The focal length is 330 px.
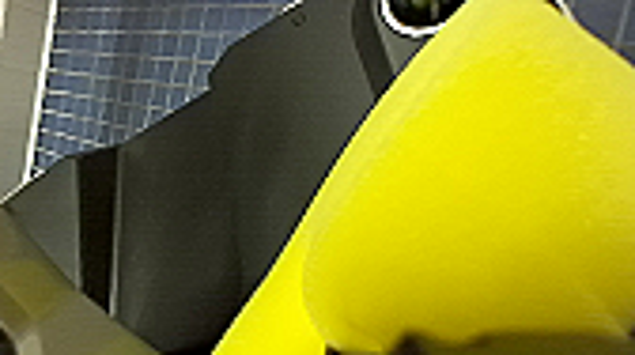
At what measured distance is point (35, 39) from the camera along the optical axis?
33.96 inches

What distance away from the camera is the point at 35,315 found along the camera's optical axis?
5.77 inches

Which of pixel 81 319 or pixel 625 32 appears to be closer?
pixel 81 319

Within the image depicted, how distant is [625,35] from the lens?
0.365 m

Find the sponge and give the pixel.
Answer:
(493,190)

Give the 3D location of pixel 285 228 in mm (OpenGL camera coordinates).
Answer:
(-15, -32, -222)

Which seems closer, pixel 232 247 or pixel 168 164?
pixel 232 247

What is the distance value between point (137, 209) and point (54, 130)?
0.701 m

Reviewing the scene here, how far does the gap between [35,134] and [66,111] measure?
13.9cm

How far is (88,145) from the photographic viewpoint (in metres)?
0.782

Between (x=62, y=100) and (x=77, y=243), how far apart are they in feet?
2.283

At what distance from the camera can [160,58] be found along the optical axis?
0.693 metres

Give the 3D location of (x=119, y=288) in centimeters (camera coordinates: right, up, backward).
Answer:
(-19.3, -11.1, -33.5)

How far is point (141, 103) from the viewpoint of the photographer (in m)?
0.710

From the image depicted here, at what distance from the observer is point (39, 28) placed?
34.05 inches

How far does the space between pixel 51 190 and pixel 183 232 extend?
189 mm

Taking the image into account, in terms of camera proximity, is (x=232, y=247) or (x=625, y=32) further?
(x=625, y=32)

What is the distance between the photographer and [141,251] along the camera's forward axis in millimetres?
332
